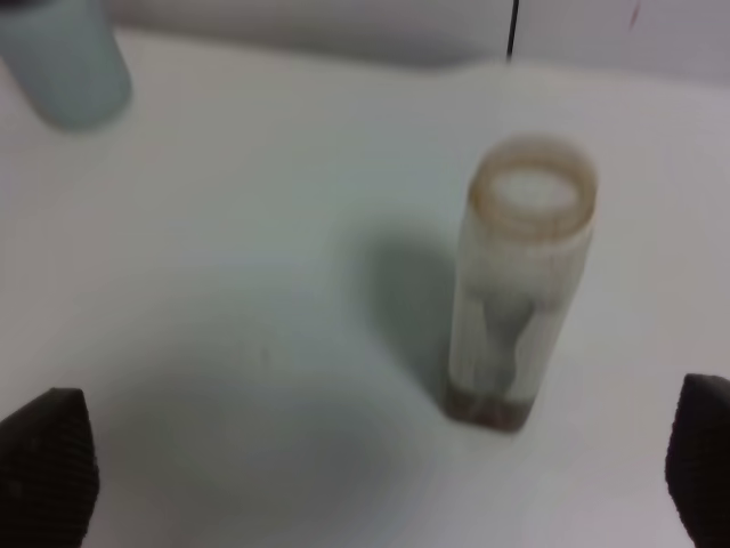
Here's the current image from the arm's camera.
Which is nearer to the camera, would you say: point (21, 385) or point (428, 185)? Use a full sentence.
Between point (428, 185) and point (21, 385), the nearer to the camera turns out to be point (21, 385).
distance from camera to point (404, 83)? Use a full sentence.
The photo places point (404, 83) at a depth of 49 centimetres.
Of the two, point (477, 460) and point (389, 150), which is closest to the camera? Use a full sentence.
Between point (477, 460) and point (389, 150), the lens is nearest to point (477, 460).
